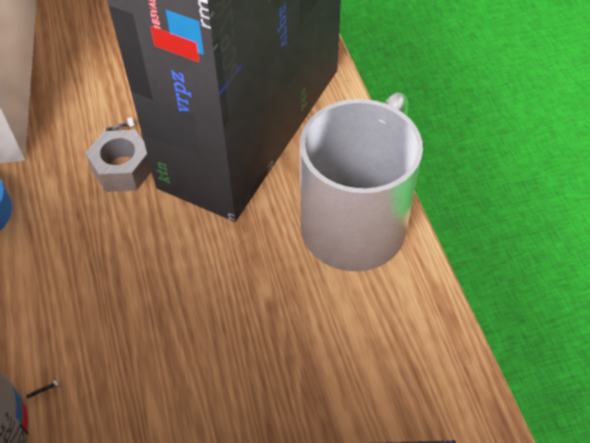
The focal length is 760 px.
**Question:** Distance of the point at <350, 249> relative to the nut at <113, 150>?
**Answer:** 19.0 centimetres

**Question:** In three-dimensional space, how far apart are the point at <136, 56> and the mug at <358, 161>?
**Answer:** 16.3 centimetres

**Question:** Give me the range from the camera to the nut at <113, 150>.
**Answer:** 54.3 centimetres

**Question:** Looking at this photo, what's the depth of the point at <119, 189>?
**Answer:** 53.1 centimetres

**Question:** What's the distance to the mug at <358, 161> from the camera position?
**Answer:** 50.9 centimetres

